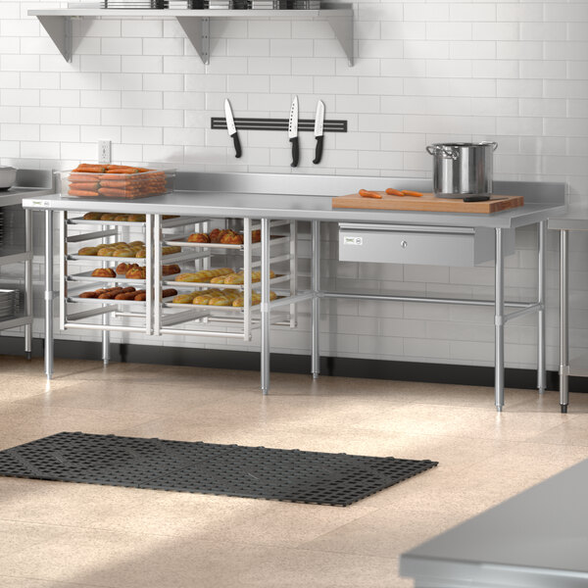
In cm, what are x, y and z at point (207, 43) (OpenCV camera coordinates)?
(-46, -132, 978)

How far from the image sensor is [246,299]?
879 centimetres

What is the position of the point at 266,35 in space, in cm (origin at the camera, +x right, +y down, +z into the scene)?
(-15, -134, 961)

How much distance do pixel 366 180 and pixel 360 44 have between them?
69 cm

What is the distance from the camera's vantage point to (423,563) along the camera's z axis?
208cm

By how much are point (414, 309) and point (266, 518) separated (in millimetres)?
3531

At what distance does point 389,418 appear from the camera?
27.1 ft

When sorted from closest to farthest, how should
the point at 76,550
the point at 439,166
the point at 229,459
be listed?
the point at 76,550 < the point at 229,459 < the point at 439,166

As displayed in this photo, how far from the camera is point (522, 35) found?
894cm

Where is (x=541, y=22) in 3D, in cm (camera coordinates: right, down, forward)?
(119, -131, 887)

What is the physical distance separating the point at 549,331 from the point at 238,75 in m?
2.13

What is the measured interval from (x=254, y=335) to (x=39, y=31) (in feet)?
6.78

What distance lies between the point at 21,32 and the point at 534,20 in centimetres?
302

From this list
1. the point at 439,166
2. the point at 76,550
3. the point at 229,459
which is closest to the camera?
the point at 76,550

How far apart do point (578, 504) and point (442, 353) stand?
713cm

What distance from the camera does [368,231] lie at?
8379mm

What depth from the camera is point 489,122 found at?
9.10 metres

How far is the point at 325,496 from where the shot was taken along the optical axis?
6.44 m

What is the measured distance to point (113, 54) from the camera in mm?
10041

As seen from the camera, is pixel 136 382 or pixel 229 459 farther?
pixel 136 382

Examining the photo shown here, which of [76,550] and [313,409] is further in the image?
[313,409]

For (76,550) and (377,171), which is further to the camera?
(377,171)

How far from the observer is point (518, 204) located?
28.6 ft
